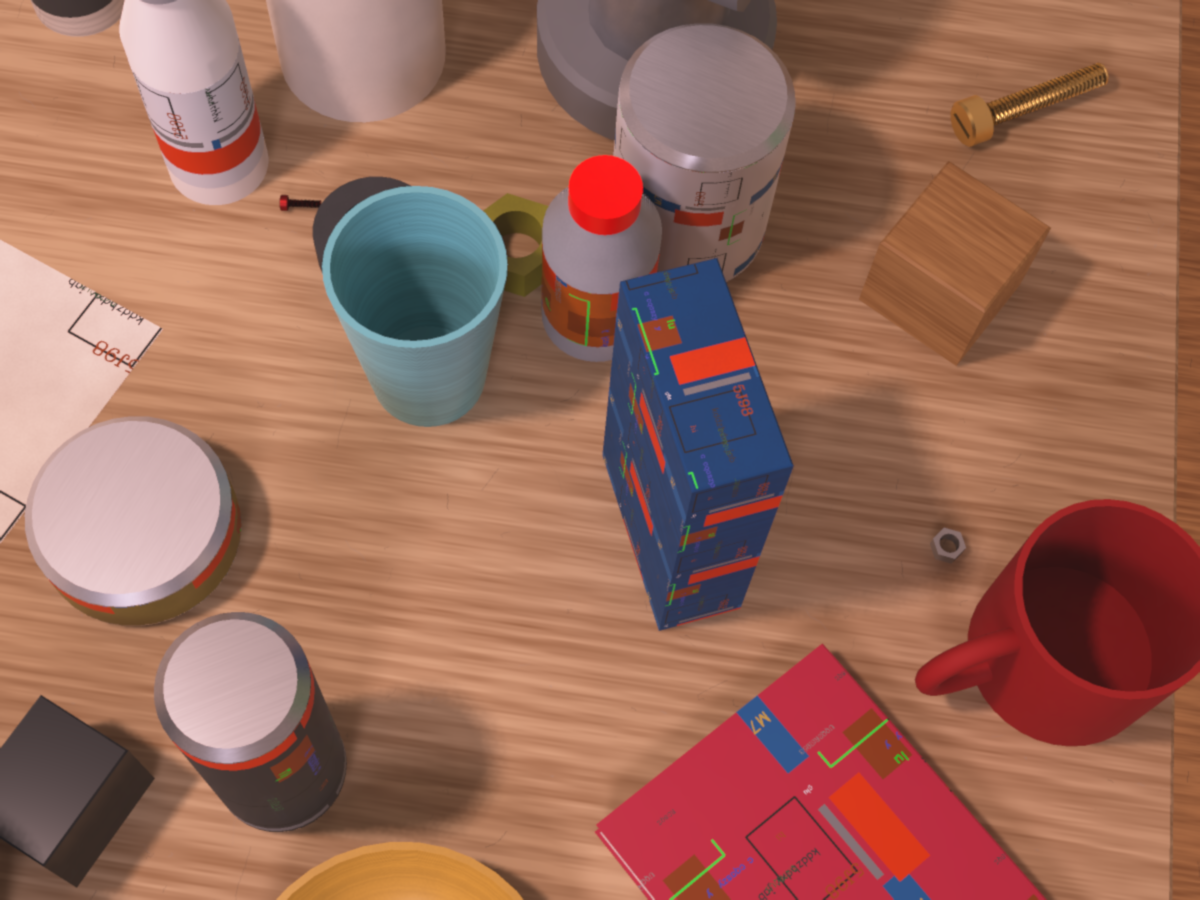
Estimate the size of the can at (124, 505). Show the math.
Actual size ≈ 8.8 cm
Edge pixels: (86, 428), (179, 615)
Size in pixels = √((179 − 86)² + (615 − 428)²) = 209 px
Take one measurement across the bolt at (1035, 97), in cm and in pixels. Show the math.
Actual size ≈ 8.2 cm
Edge pixels: (953, 127), (1106, 72)
Size in pixels = √((1106 − 953)² + (127 − 72)²) = 163 px
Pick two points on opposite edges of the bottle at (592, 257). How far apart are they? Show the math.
Actual size ≈ 4.8 cm
Edge pixels: (542, 255), (657, 261)
Size in pixels = √((657 − 542)² + (261 − 255)²) = 115 px
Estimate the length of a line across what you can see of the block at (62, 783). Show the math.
Actual size ≈ 5.1 cm
Edge pixels: (16, 848), (99, 732)
Size in pixels = √((99 − 16)² + (848 − 732)²) = 143 px
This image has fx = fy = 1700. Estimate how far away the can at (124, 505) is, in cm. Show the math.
Distance = focal length × actual size ÷ size in pixels = 1700 × 8.8 ÷ 209 = 71.6 cm
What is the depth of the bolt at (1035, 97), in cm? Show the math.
Distance = focal length × actual size ÷ size in pixels = 1700 × 8.2 ÷ 163 = 85.5 cm
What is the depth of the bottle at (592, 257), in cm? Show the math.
Distance = focal length × actual size ÷ size in pixels = 1700 × 4.8 ÷ 115 = 71.0 cm
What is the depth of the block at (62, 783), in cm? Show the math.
Distance = focal length × actual size ÷ size in pixels = 1700 × 5.1 ÷ 143 = 60.6 cm
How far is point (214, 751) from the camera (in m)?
0.569
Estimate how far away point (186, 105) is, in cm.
72.8
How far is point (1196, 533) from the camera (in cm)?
146.4
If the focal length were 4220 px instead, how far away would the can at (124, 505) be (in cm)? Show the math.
Distance = focal length × actual size ÷ size in pixels = 4220 × 8.8 ÷ 209 = 177.7 cm
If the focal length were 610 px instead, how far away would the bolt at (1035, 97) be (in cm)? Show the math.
Distance = focal length × actual size ÷ size in pixels = 610 × 8.2 ÷ 163 = 30.7 cm
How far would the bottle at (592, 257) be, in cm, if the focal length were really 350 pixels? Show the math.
Distance = focal length × actual size ÷ size in pixels = 350 × 4.8 ÷ 115 = 14.6 cm
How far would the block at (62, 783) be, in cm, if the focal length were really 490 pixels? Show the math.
Distance = focal length × actual size ÷ size in pixels = 490 × 5.1 ÷ 143 = 17.5 cm
